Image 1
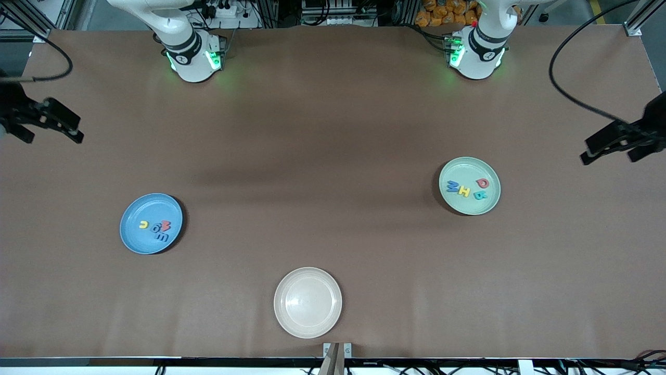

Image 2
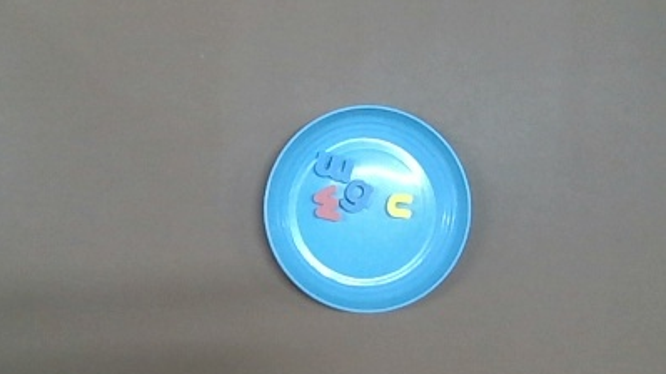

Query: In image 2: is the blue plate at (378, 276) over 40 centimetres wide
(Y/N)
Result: N
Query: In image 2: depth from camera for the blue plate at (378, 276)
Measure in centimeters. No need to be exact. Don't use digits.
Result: sixty-three centimetres
